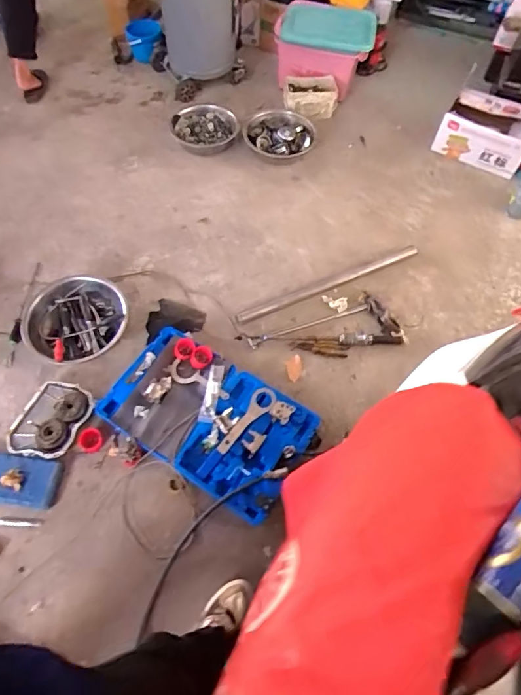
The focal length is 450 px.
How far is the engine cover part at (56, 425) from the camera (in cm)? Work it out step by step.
Opposite edges: (73, 384), (27, 456)
True size ~ 27.5 cm
Size in the image = sqrt((73 - 27)**2 + (456 - 384)**2) = 85 px
Distance from the camera = focal length * true size / size in the image = 450 * 27.5 / 85 = 145.6 cm
